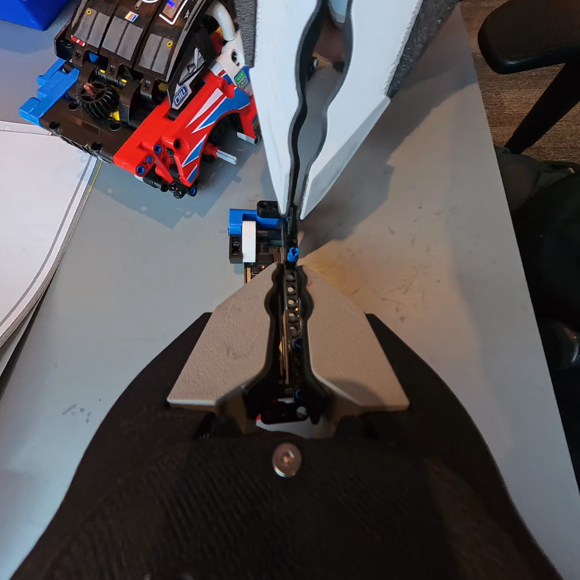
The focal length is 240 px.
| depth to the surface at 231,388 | 68 mm. |
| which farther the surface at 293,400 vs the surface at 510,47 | The surface at 510,47. |
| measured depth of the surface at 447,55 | 208 mm. |
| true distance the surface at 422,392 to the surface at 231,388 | 53 mm. |
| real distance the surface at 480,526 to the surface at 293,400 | 84 mm. |
